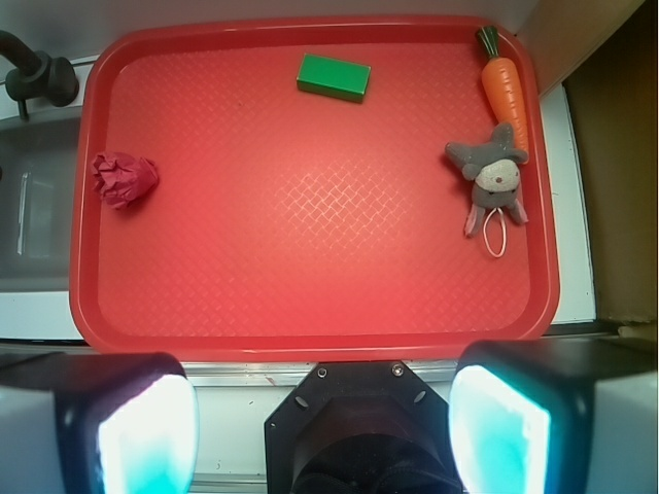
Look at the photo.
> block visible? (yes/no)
Yes.
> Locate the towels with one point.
Not in the image.
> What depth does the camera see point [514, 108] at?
28.3 cm.
